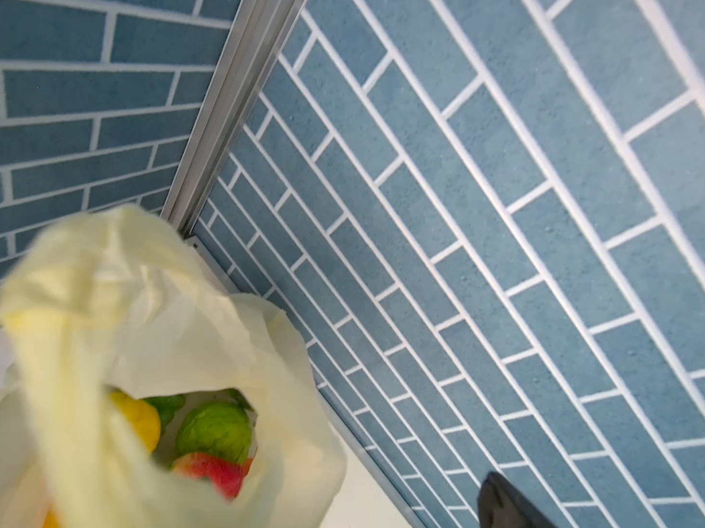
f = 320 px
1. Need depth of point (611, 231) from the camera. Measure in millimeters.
245 mm.
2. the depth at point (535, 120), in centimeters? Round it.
24 cm.
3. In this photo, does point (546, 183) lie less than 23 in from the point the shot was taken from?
Yes.
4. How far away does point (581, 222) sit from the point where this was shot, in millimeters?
251 mm.
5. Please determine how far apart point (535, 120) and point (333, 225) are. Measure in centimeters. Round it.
21 cm.
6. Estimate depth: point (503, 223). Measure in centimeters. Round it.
28 cm.
